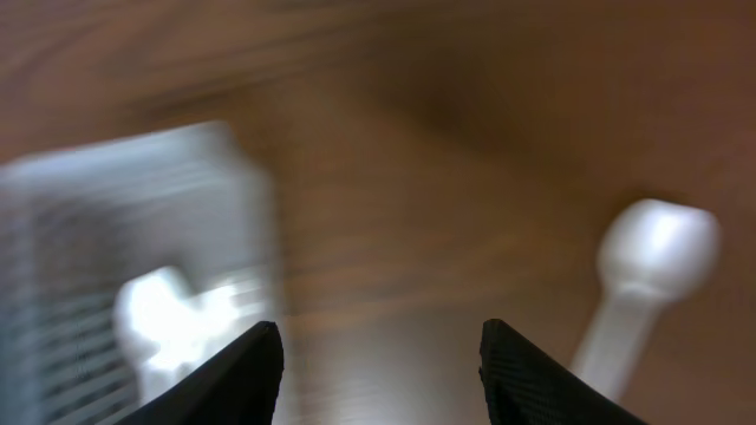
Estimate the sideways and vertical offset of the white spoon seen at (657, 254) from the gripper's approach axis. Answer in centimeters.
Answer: The in-plane displacement from the gripper axis to the white spoon seen at (657, 254) amounts to 18.8 centimetres to the right and 6.1 centimetres down.
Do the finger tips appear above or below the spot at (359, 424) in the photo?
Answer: The finger tips appear above the spot at (359, 424) in the photo.
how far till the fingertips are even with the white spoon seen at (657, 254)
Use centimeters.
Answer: The gripper's remaining advance to be level with the white spoon seen at (657, 254) is 14.9 centimetres.
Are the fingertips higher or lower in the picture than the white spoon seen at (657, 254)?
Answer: In the picture, the fingertips appear lower than the white spoon seen at (657, 254).
